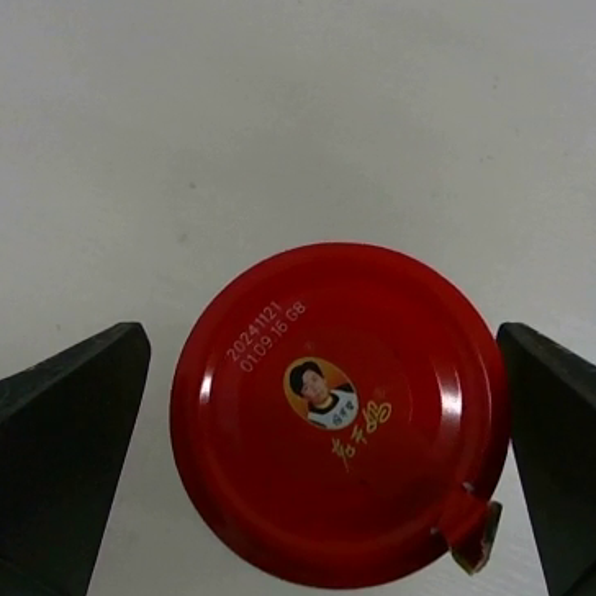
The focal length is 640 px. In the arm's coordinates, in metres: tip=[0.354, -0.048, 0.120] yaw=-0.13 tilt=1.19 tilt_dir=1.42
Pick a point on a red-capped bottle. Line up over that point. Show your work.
Red-capped bottle: at (339, 415)
Spot straight below the gripper: (317, 338)
Offset right in the image: about 0.004 m
Offset up in the image: about -0.020 m
Image right, in the arm's axes = (cos(yaw), sin(yaw)) = (cos(-0.13), sin(-0.13)) = (0.992, -0.130)
Image up, in the arm's axes = (-sin(yaw), cos(yaw)) = (0.130, 0.992)
Move = offset right * image right + offset up * image up = 0.004 * (0.992, -0.130) + (-0.020) * (0.130, 0.992) = (0.001, -0.020) m
New position = tip + move = (0.354, -0.048) + (0.001, -0.020) = (0.355, -0.068) m
Distance to move = sqrt(0.001^2 + (-0.020)^2) = 0.02002 m
Lined up before moving (within 0.02 m)? 0.02002 >= 0.02, so no
